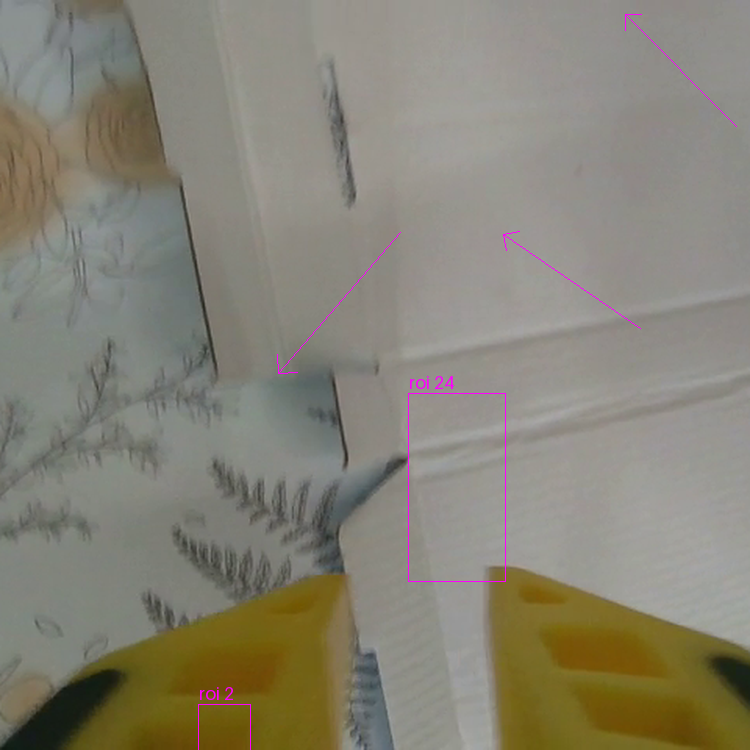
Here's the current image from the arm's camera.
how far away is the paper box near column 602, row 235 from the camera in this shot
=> 18.7 cm
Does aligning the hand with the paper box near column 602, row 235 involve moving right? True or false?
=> true
